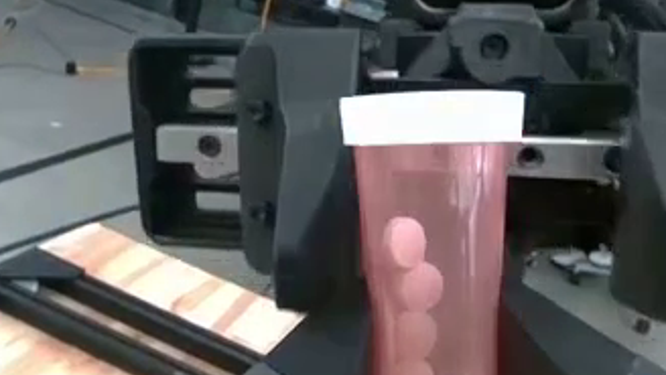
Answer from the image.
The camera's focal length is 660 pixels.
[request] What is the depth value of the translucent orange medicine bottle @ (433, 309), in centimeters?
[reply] Around 9.1 cm
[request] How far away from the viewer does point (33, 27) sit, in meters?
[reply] Around 4.673 m
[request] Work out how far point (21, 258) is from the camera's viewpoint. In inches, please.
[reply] Around 25.5 in
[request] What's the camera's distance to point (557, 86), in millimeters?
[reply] Around 157 mm
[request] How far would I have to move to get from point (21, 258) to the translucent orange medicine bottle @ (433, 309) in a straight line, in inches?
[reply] Around 25.3 in
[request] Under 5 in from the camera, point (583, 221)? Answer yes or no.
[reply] No
